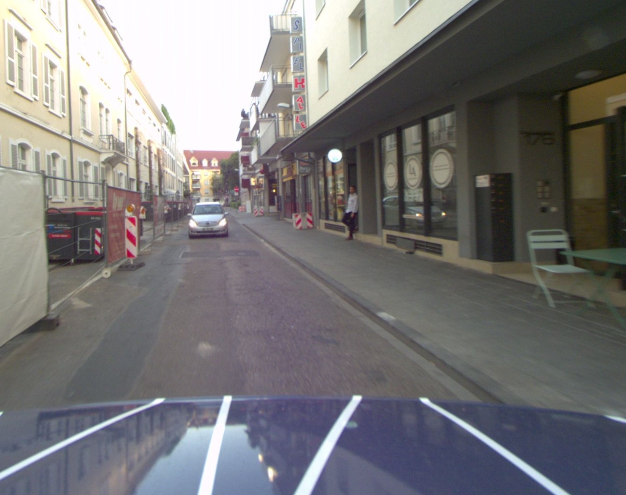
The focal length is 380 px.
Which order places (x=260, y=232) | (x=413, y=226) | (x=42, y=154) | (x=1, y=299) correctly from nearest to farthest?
(x=1, y=299)
(x=413, y=226)
(x=42, y=154)
(x=260, y=232)

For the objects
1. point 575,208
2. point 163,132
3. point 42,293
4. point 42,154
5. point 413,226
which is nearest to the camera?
point 42,293

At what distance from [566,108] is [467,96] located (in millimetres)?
1475

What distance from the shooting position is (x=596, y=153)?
7.53m

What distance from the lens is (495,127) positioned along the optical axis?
7656 millimetres

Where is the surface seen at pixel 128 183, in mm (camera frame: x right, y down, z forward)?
(-14742, -4944, 27735)

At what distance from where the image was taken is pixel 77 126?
665 inches

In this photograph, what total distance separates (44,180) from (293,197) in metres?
14.6

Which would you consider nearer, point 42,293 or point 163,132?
point 42,293

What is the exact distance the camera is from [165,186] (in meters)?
50.2

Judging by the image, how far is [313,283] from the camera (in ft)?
26.6

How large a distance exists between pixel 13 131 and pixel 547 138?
14.7 m

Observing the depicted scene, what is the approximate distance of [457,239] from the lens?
834 cm

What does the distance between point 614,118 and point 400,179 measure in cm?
386

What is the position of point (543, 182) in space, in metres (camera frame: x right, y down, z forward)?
(3.73, -1.15, 7.41)

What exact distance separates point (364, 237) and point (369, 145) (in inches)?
113

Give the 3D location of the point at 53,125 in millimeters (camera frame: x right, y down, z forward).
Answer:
(-11209, -5205, 14154)

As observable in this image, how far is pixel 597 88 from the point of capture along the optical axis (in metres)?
6.60

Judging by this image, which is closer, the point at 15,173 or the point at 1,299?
the point at 1,299

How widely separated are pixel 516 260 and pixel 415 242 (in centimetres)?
250

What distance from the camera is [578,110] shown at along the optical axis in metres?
7.39

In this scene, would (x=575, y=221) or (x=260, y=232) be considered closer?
(x=575, y=221)

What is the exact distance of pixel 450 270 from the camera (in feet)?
28.2
